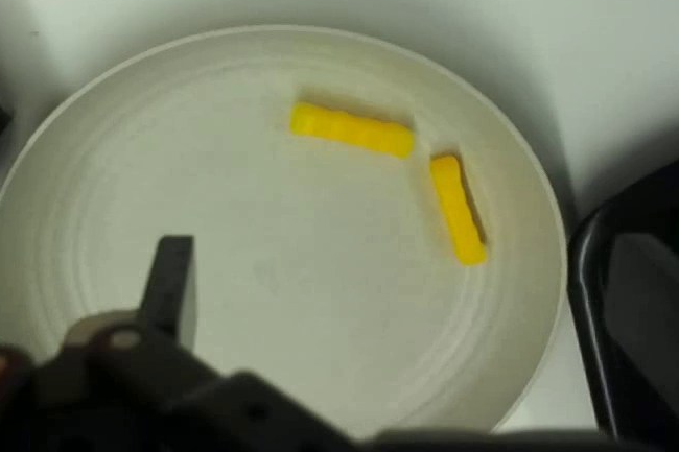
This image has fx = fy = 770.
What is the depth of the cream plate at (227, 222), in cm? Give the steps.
Actual size ~ 23.5 cm
Edges: (21, 152), (565, 286)
Size in pixels = sqrt((565 - 21)**2 + (286 - 152)**2) = 560 px
Distance from the camera = focal length * actual size / size in pixels = 770 * 23.5 / 560 = 32.3 cm
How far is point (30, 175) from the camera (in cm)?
31.9
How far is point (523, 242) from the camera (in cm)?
33.7
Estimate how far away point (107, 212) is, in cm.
34.6
